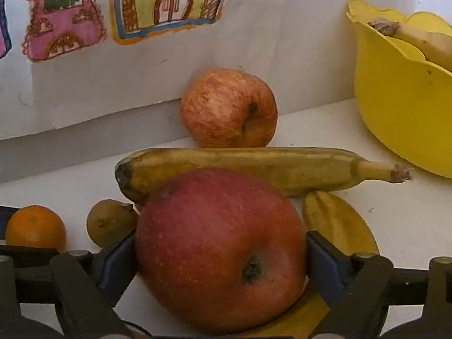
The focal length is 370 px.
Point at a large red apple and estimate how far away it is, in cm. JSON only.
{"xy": [219, 240], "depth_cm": 10.9}
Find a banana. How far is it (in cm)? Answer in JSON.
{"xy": [292, 169], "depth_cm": 21.1}
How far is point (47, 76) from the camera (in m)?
0.194
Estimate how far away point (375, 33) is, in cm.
22.0
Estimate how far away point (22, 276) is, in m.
0.078
